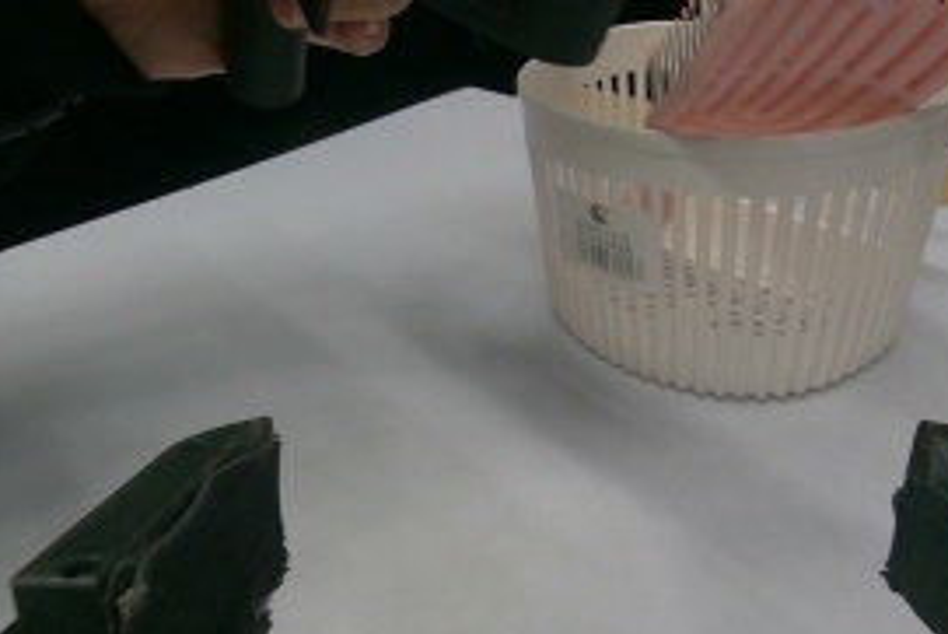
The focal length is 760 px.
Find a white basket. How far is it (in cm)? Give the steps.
Position in the image: (736, 246)
Edges: (538, 187), (922, 244)
Span in pixels = √((922 − 538)² + (244 − 187)²) = 388 px
Real span ≈ 13.5 cm
Distance = focal length × real span / span in pixels = 760 × 13.5 / 388 = 26.4 cm
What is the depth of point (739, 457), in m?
0.26
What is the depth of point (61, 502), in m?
0.28
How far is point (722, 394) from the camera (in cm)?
28.2
